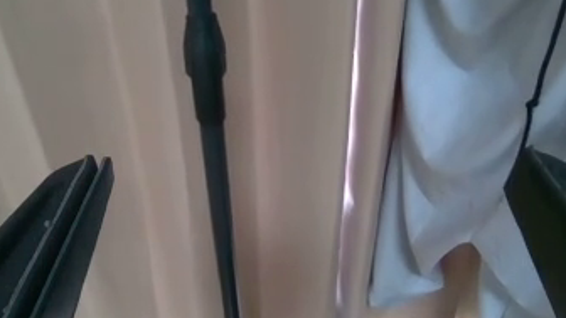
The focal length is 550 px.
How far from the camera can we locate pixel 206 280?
0.891 metres

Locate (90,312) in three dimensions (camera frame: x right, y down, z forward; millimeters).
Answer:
(-340, 270, 941)

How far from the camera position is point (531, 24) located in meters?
0.480

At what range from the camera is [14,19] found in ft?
1.903

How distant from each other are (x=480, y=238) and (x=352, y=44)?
26.1 cm

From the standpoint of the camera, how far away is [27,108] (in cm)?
64.7

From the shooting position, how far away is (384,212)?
2.699ft

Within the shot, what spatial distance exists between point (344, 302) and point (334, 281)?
63mm

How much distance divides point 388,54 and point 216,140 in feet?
0.819

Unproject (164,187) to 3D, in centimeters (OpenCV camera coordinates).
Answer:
(-17.0, 4.1, 78.0)

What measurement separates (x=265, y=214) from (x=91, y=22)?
389 millimetres

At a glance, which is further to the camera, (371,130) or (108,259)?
(108,259)

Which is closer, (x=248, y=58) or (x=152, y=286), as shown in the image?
(x=248, y=58)

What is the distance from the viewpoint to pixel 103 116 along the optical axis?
0.714 m

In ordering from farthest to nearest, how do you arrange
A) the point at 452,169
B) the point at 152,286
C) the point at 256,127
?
the point at 152,286, the point at 256,127, the point at 452,169

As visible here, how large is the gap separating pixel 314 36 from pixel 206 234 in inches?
13.57

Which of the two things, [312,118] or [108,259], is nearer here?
[312,118]

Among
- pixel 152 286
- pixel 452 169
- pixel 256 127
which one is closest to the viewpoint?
pixel 452 169

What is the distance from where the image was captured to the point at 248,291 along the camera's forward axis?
0.986m

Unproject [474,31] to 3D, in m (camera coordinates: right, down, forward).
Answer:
(0.192, -0.128, 0.564)

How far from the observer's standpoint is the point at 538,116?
472mm

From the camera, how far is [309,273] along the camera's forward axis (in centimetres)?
93.3

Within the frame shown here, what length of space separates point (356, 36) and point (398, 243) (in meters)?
0.351
